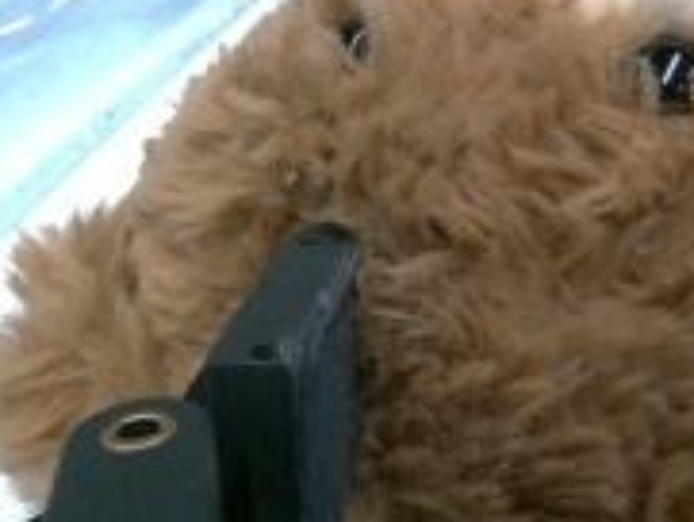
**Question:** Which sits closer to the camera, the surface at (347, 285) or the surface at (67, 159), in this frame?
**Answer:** the surface at (347, 285)

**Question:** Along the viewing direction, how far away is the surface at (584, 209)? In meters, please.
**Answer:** 0.083 m

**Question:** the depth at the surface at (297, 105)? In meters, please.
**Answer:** 0.101 m

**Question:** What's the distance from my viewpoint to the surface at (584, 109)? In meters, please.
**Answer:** 0.086 m

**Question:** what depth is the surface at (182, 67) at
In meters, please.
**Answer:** 0.278 m

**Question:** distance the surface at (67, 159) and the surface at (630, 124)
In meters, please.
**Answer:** 0.207 m

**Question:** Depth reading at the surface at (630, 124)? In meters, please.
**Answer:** 0.085 m

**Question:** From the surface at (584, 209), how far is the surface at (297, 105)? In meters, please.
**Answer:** 0.037 m

